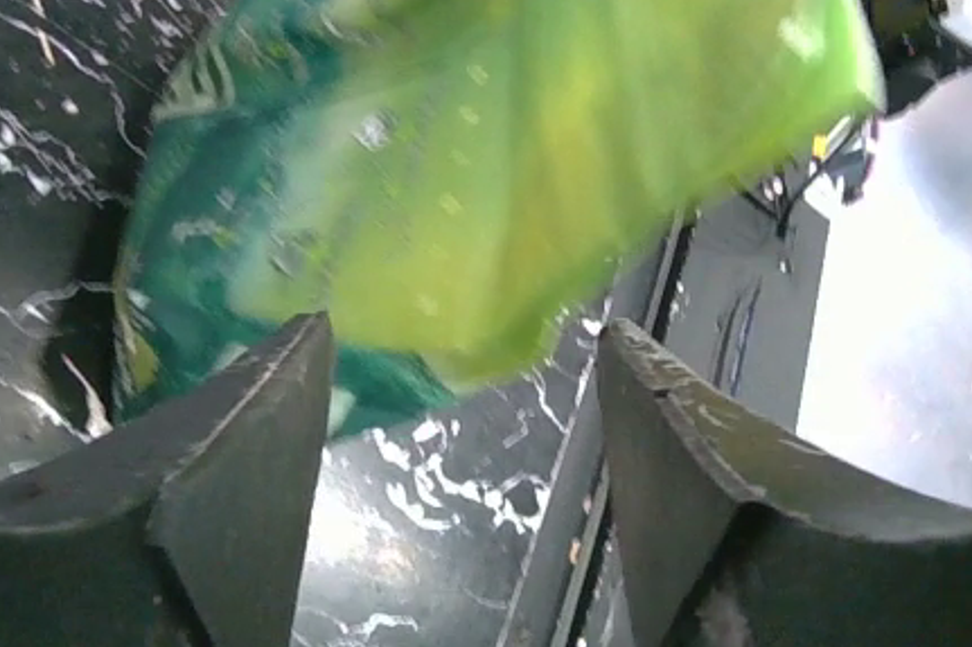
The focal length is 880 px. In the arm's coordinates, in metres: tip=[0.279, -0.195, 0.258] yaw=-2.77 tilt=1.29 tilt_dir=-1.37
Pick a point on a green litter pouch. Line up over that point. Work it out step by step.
Green litter pouch: at (481, 82)
Where the gripper would land: (135, 470)
Error right in the image ≈ 0.027 m
Error up in the image ≈ 0.078 m
Image right, in the arm's axes = (cos(yaw), sin(yaw)) = (cos(-2.77), sin(-2.77)) = (-0.932, -0.363)
Image up, in the arm's axes = (-sin(yaw), cos(yaw)) = (0.363, -0.932)
Move = error right × image right + error up × image up = 0.027 × (-0.932, -0.363) + 0.078 × (0.363, -0.932) = (0.003, -0.082) m
New position = tip + move = (0.279, -0.195) + (0.003, -0.082) = (0.282, -0.277) m
Distance to move = √(0.003² + (-0.082)²) = 0.082 m
Already lined up (within 0.02 m)? 0.082 ≥ 0.02, so no
